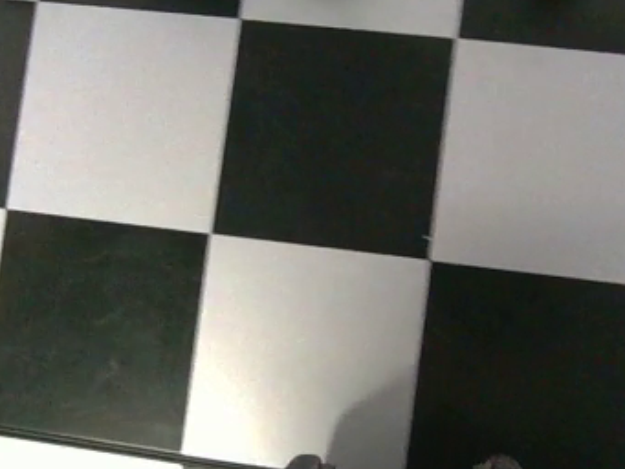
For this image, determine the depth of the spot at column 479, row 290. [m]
0.097
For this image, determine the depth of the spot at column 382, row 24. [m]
0.102
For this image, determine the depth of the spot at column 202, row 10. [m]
0.108
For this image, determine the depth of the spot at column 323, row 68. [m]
0.103
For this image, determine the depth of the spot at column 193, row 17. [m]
0.108
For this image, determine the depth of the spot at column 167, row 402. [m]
0.105
